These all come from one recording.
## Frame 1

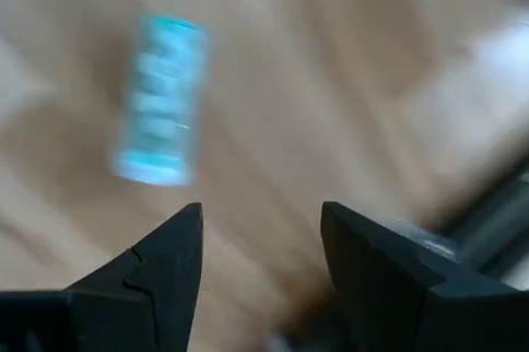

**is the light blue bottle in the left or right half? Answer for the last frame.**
Left

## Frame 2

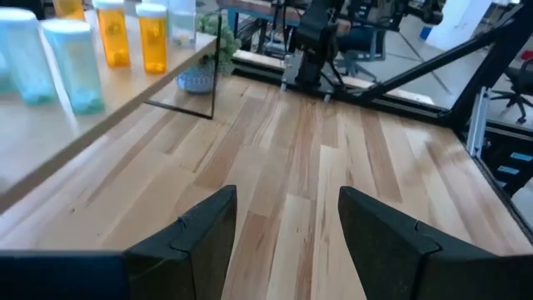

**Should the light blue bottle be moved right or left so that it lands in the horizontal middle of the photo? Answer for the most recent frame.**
Right

